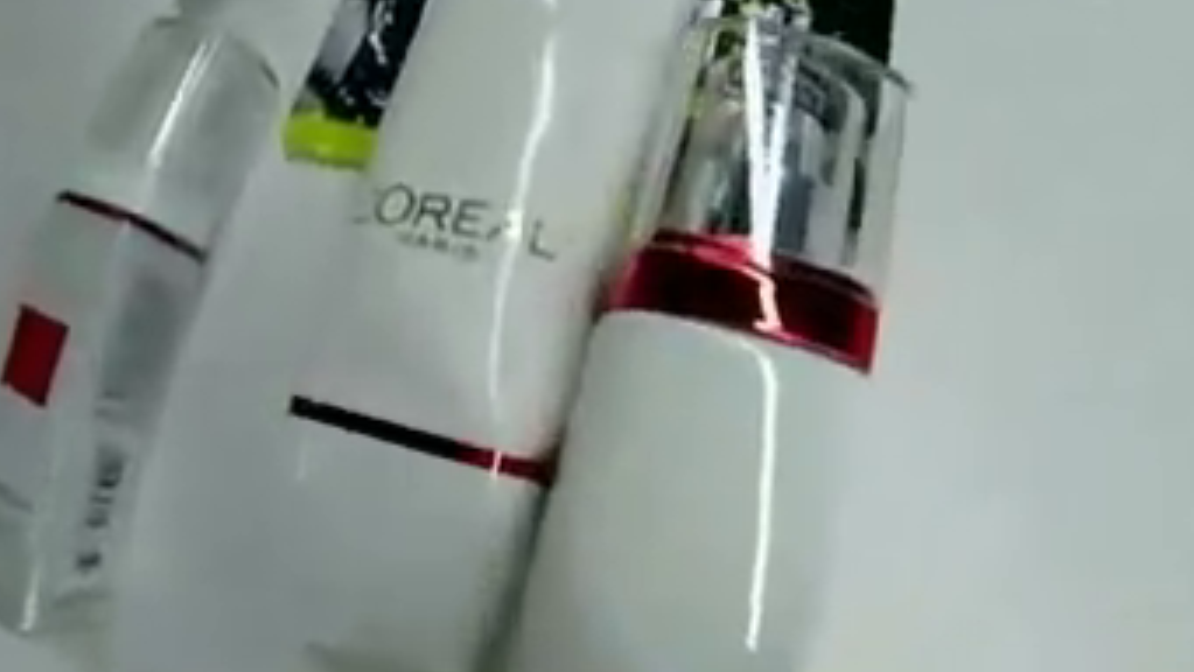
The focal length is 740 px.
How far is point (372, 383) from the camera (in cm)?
10.0
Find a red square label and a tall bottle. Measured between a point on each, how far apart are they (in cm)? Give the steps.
Red square label: at (36, 348), depth ≈ 10.0 cm
Tall bottle: at (667, 628), depth ≈ 8.7 cm
Offset across the image ≈ 11.5 cm
Depth offset = 10.0 − 8.7 = 1.3 cm
Total distance = √(offset across the image² + depth offset²) = √(11.5² + 1.3²) = 11.6 cm
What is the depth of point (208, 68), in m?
0.116
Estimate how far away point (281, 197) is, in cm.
13.4
